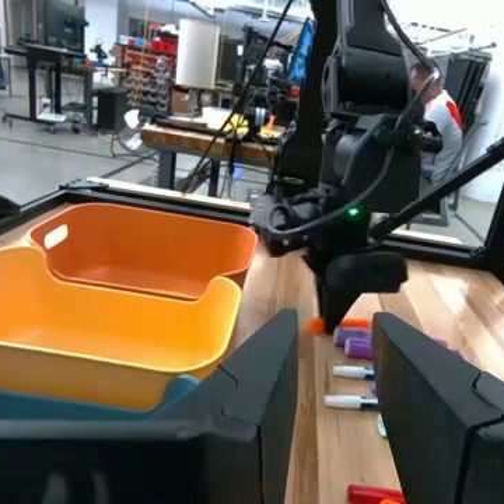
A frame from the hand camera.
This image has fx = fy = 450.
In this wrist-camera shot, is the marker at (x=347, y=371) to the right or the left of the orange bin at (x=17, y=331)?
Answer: Right
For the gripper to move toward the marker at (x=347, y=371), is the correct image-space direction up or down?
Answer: Down
